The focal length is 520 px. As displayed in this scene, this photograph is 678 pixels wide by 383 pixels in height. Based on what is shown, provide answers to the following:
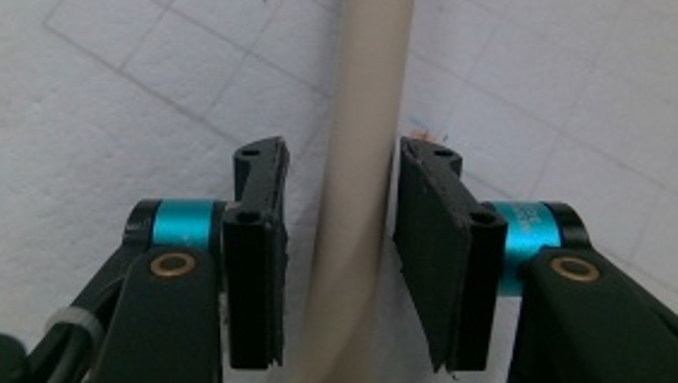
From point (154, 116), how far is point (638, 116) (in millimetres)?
111

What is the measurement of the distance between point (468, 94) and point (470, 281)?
2.40 inches

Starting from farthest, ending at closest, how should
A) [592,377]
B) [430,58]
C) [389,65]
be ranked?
[430,58], [389,65], [592,377]

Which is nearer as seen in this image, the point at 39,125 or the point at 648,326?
the point at 648,326

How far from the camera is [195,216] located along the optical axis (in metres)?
0.079

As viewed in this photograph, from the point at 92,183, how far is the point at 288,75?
2.00 inches

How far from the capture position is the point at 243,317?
7.3cm

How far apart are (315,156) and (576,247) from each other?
0.054m

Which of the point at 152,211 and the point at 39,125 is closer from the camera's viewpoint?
the point at 152,211

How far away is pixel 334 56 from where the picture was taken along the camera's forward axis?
121 millimetres

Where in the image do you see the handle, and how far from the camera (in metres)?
(360, 168), 0.095 metres

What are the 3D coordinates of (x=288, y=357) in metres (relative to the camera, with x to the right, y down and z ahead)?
(-0.009, 0.029, 0.093)

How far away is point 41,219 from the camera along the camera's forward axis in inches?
4.31

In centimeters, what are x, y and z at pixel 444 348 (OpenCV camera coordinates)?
(1.5, 2.3, 7.8)

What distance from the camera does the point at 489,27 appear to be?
0.126m

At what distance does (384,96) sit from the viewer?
0.099 meters

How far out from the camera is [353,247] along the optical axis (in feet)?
0.305

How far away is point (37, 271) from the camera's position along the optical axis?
0.107 m
